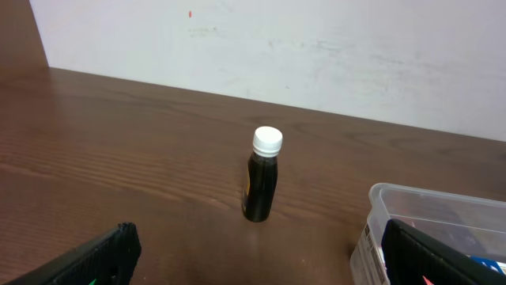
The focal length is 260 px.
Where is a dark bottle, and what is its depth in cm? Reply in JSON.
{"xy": [267, 138], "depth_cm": 26.0}
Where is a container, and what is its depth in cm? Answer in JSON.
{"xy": [462, 220], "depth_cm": 24.8}
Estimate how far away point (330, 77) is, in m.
0.57
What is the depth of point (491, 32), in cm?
49.6
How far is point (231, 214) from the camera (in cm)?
31.4
